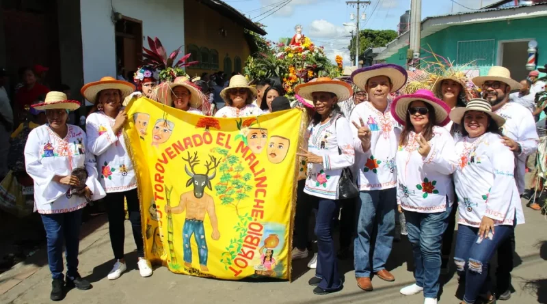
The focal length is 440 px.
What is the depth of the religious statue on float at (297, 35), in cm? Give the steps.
Edges: (300, 24), (292, 46)
Physical size: about 36.3 cm
Apparent size = sqrt((300 - 292)^2 + (46 - 24)^2) = 23 px
Distance from the camera = focal length * physical size / apparent size = 440 * 36.3 / 23 = 694.4 cm
